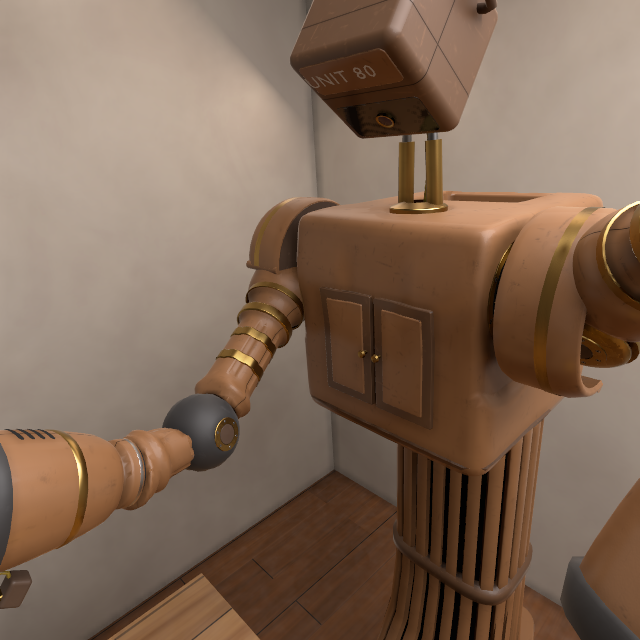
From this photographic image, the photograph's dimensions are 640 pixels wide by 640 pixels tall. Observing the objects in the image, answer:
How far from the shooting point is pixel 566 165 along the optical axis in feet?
3.840

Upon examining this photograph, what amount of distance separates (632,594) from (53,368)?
4.705 ft

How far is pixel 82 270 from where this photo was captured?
1.295 meters

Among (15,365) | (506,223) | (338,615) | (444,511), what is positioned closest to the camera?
(506,223)

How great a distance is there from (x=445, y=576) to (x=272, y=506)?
1.255m

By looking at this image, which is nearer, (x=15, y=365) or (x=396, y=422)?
(x=396, y=422)

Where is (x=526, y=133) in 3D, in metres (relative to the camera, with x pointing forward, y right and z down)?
(1.217, 0.543, -0.490)

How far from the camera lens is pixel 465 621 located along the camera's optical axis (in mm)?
913

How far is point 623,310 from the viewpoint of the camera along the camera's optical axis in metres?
0.387

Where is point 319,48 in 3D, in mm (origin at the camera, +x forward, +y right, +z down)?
(496, -1, -291)

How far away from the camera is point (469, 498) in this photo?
824 millimetres

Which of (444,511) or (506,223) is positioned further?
(444,511)

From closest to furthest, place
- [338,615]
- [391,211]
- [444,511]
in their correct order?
[391,211]
[444,511]
[338,615]

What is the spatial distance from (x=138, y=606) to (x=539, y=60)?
210.5 centimetres

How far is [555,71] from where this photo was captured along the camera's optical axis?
1130 millimetres

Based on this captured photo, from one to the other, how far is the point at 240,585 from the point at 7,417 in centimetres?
101.2

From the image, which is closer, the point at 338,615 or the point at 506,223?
the point at 506,223

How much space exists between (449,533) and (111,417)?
1061mm

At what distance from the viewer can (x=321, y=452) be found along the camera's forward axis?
2196 mm

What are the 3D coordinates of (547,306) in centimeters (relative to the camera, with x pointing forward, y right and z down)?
(43.3, 21.2, -1.3)

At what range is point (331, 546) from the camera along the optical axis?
184.7 cm

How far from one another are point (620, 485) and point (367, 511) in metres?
1.025

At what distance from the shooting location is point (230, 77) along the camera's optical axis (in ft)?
4.858
